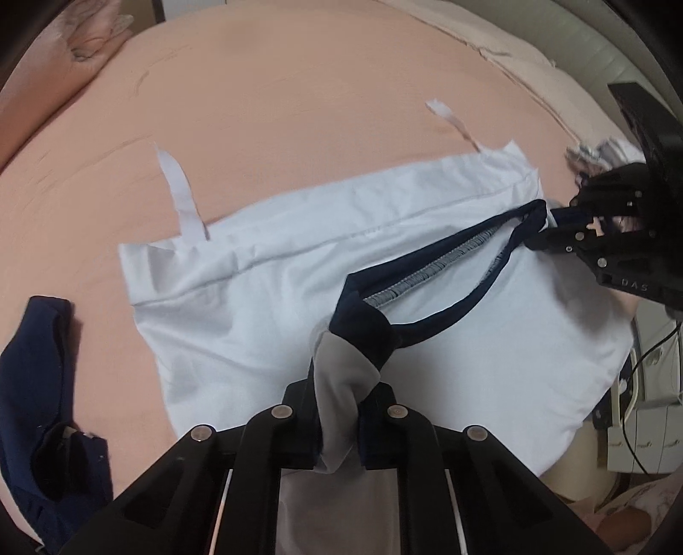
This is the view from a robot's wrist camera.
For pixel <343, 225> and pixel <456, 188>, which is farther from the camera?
pixel <456, 188>
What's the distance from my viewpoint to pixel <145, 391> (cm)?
14.2
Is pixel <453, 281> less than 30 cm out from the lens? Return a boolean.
true
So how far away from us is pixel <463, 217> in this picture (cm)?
19.0
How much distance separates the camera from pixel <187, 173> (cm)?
19.4
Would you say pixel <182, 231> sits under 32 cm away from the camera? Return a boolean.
true
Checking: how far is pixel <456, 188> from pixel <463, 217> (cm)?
3.3
